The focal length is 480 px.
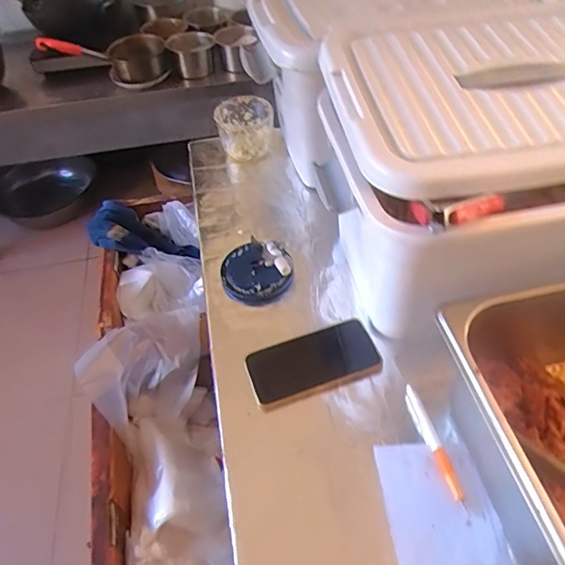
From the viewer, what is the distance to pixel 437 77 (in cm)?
50.3

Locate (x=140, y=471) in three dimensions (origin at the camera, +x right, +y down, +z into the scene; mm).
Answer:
(-193, 257, 646)

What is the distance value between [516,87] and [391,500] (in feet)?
1.450

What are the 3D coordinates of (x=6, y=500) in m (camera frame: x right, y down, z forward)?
(-1.128, 0.889, 1.943)

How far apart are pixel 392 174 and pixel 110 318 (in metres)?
0.505

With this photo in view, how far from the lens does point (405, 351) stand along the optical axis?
22.84 inches

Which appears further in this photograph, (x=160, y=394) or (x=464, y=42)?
(x=160, y=394)

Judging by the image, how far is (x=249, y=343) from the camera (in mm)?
606

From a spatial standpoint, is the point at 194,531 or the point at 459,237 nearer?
the point at 459,237

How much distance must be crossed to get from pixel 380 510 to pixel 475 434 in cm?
13.1

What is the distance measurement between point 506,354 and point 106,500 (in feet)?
1.584

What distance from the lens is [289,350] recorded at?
60.4 cm

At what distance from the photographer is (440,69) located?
511 mm

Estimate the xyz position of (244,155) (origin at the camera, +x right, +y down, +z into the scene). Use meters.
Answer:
(-0.066, -0.221, 0.829)

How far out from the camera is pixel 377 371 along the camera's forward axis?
0.573 meters

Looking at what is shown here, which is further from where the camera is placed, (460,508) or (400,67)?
(400,67)

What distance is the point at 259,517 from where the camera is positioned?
0.478 meters

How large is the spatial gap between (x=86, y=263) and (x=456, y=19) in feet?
5.362

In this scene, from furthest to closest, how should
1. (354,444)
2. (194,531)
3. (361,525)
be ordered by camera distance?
(194,531) → (354,444) → (361,525)

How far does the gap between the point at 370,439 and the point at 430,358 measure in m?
0.119

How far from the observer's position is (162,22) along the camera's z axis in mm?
1422

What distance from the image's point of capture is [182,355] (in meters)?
0.663

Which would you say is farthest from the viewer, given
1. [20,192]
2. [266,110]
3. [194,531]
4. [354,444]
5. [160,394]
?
[20,192]
